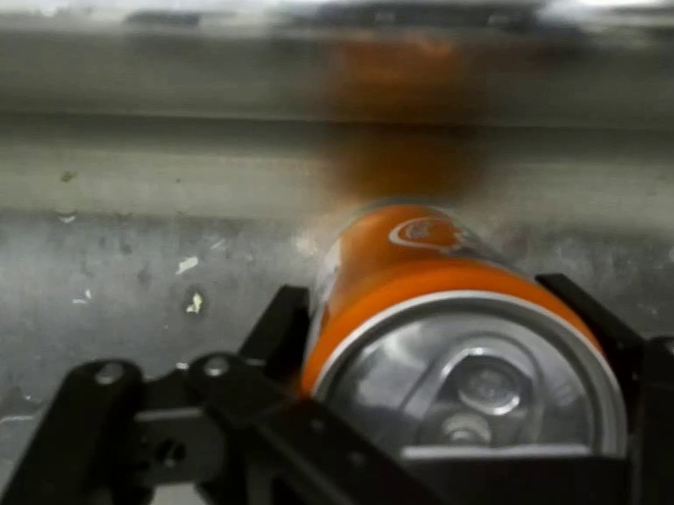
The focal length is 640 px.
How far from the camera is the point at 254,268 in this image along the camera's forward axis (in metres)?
0.208

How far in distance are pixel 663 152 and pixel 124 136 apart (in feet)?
0.547

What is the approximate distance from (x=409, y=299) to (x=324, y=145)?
0.298 feet

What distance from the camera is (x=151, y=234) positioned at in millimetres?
204

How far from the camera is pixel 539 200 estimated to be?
0.207m

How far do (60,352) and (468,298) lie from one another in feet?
0.488

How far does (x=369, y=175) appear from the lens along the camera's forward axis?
0.667 ft

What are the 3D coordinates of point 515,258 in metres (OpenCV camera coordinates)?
(0.058, 0.002, 0.211)

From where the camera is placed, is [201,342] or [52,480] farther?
[201,342]

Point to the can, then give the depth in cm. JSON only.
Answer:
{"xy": [448, 325], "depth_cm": 12.1}

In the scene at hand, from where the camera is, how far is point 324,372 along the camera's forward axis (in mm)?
122

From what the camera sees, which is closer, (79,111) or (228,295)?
(79,111)

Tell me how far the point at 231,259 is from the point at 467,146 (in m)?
0.083

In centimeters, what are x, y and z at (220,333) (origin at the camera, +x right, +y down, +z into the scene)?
(-3.9, 2.7, 21.1)

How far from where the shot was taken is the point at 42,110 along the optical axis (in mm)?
188

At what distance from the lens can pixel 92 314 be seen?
208 mm

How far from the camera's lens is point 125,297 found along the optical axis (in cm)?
20.7

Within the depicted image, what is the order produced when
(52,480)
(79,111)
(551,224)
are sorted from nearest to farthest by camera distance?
1. (52,480)
2. (79,111)
3. (551,224)
